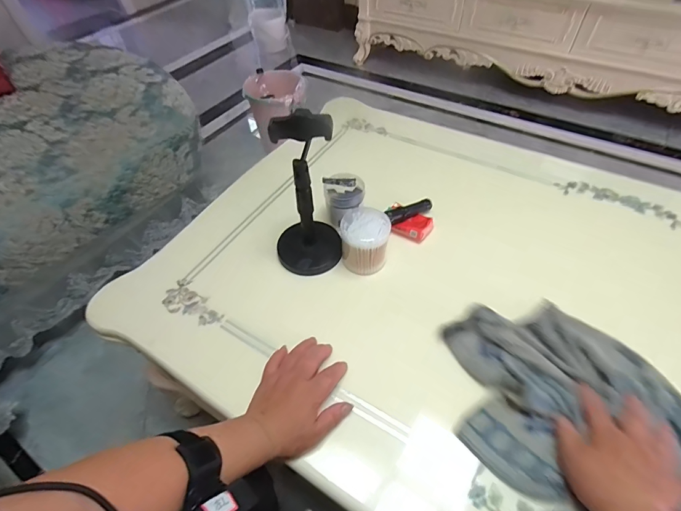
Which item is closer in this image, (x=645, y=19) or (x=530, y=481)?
(x=530, y=481)

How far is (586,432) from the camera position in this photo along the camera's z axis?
418 millimetres

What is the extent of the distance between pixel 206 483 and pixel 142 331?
0.949 feet

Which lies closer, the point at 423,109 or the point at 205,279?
the point at 205,279

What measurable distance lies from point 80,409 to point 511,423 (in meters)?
1.06

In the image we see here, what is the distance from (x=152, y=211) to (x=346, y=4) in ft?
6.65

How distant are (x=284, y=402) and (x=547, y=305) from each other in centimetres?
38.7

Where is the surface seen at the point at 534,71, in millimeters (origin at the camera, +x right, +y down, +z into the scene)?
(878, -836, 1670)

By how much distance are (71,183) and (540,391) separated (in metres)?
1.16

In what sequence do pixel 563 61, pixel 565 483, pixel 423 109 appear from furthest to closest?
pixel 423 109, pixel 563 61, pixel 565 483

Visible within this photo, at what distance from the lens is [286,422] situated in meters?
0.41

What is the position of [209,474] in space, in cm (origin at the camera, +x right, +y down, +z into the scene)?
(-11.7, 19.6, 33.0)

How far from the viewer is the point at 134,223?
3.786 ft

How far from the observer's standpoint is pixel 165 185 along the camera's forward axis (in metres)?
1.20

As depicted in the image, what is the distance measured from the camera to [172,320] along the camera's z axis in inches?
21.87

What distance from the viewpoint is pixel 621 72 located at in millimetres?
1478

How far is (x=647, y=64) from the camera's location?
1409mm

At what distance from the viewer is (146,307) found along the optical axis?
0.56 m

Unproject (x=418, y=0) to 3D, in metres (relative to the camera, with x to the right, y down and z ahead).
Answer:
(0.382, -1.252, 1.808)

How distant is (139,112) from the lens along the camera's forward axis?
1.21 m

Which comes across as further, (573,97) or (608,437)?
(573,97)

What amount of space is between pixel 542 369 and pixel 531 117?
5.357 feet

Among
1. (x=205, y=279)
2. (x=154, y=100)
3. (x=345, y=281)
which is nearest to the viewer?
(x=205, y=279)
